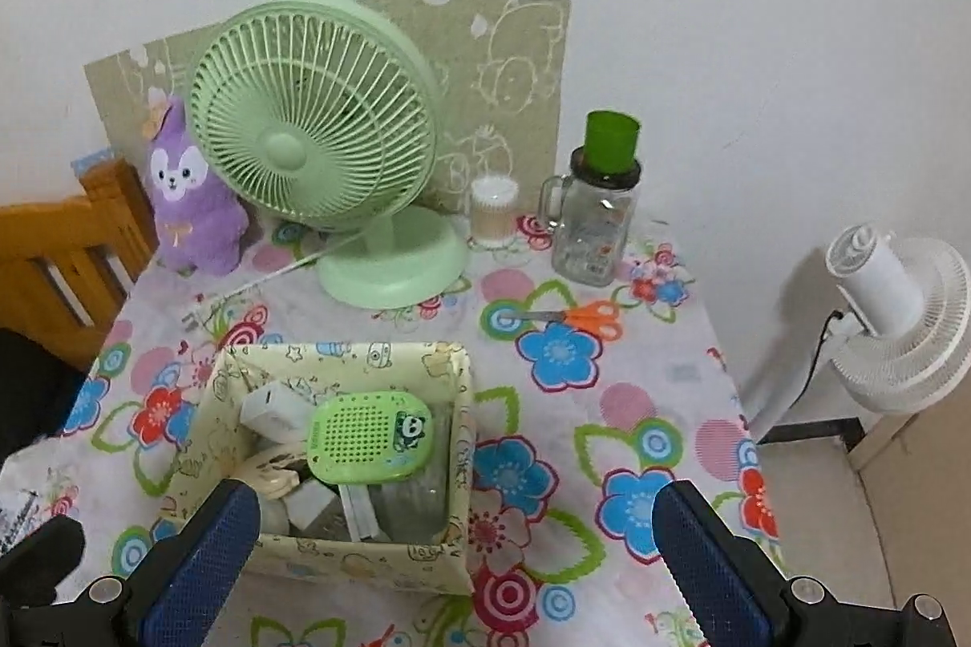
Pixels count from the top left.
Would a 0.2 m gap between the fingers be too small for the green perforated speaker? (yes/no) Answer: no
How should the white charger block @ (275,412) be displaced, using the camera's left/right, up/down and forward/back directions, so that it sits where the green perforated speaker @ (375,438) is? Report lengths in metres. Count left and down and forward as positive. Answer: (-0.079, 0.014, -0.015)
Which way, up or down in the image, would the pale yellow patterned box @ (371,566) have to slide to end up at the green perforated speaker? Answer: up
